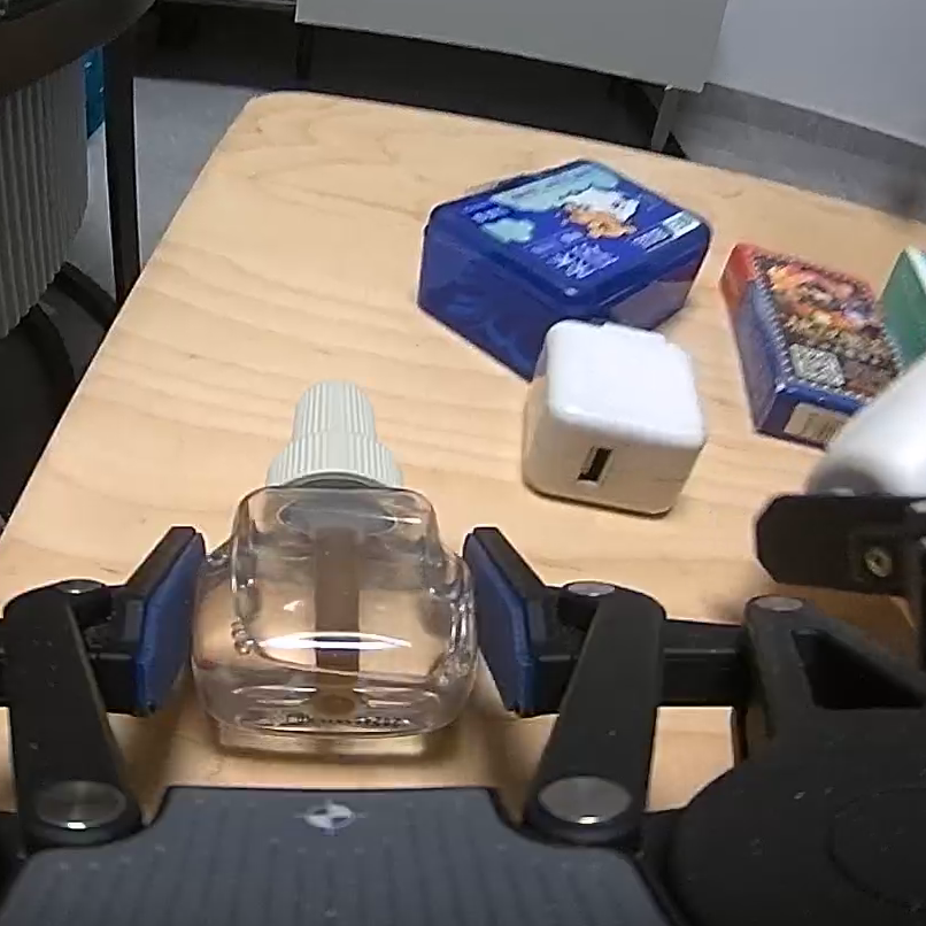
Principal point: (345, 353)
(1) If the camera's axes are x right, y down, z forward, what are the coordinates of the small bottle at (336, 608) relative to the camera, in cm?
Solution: (0.0, 3.9, 12.9)
